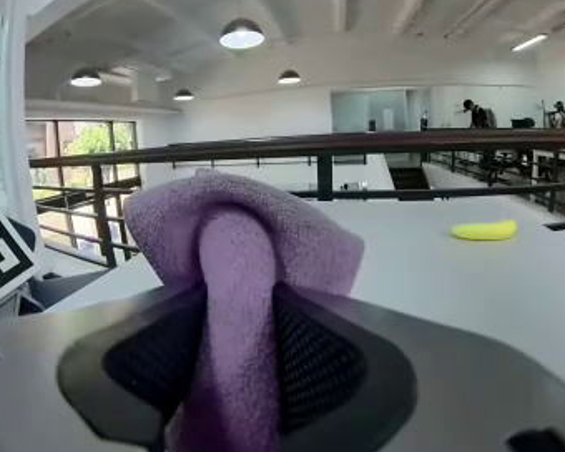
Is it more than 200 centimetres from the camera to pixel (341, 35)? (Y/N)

Y.

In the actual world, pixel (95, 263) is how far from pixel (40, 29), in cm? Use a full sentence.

Between pixel (95, 263) and pixel (40, 29), the distance is 211.1 centimetres.

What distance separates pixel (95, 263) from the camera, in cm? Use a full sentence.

Pixel (95, 263) sits 155.1 centimetres from the camera.

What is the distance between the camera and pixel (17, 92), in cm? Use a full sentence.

From the viewpoint of this photo, pixel (17, 92) is 104.8 centimetres away.

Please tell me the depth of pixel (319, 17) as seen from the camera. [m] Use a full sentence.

Pixel (319, 17) has a depth from the camera of 4.435 metres.

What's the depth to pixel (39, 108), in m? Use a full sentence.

In camera coordinates, pixel (39, 108) has a depth of 3.099 metres.

